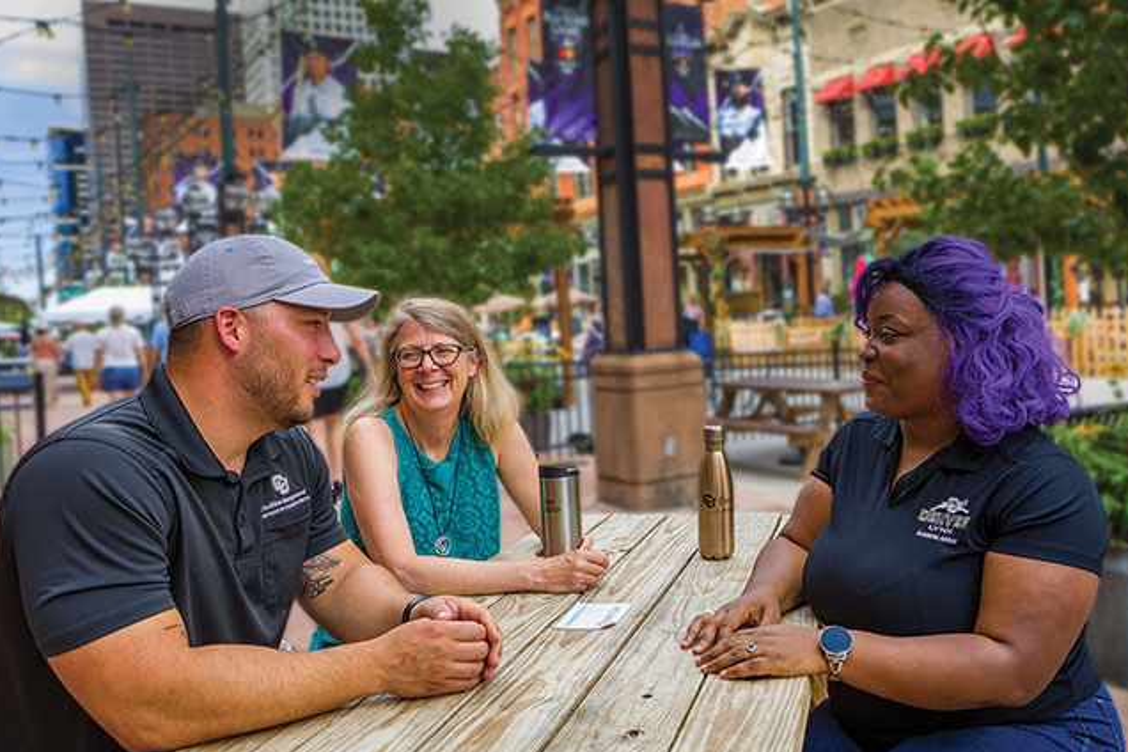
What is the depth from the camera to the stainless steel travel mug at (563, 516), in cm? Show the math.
Edge pixels: (559, 463), (561, 554)
Physical span across the view ≈ 24.2 cm
Span in pixels = √((561 − 559)² + (554 − 463)²) = 91 px
Focal length ≈ 1020 px
Distance = focal length × physical span / span in pixels = 1020 × 24.2 / 91 = 271.3 cm
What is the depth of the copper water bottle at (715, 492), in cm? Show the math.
Edge pixels: (716, 424), (715, 561)
Physical span across the view ≈ 37.2 cm
Span in pixels = √((716 − 715)² + (561 − 424)²) = 137 px
Distance = focal length × physical span / span in pixels = 1020 × 37.2 / 137 = 277.0 cm
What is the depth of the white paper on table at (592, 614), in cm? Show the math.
Edge pixels: (553, 626), (630, 606)
Physical span across the view ≈ 17.8 cm
Span in pixels = √((630 − 553)² + (626 − 606)²) = 80 px
Distance = focal length × physical span / span in pixels = 1020 × 17.8 / 80 = 226.9 cm
